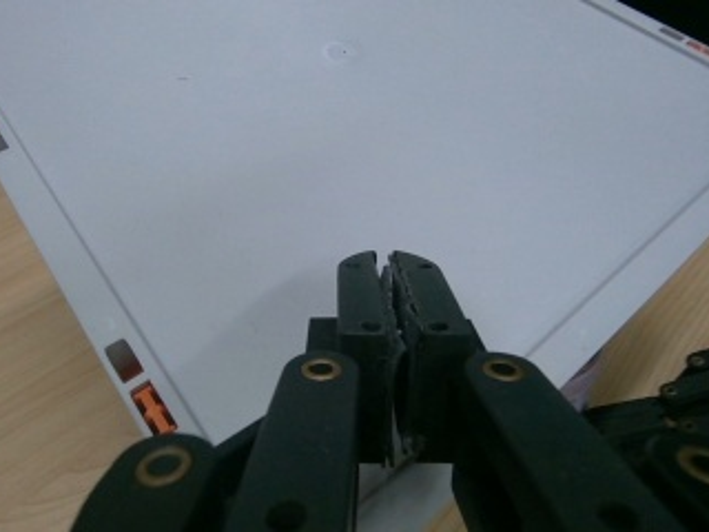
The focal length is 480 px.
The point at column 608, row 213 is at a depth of 5.7 in.
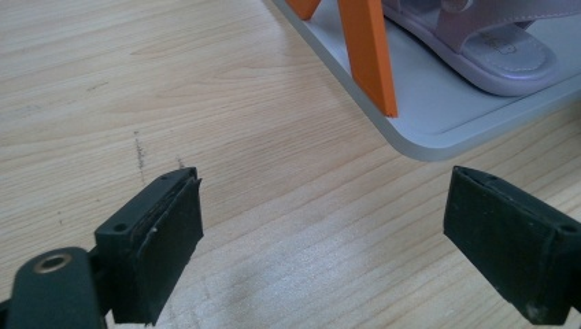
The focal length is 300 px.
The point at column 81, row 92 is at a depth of 7.9 in.
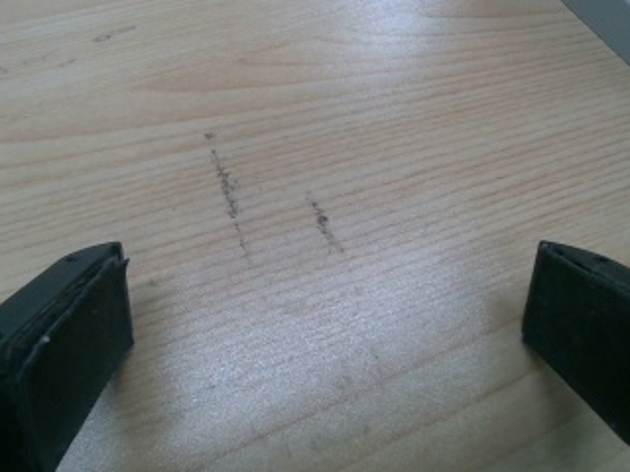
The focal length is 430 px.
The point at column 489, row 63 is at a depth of 5.6 in.
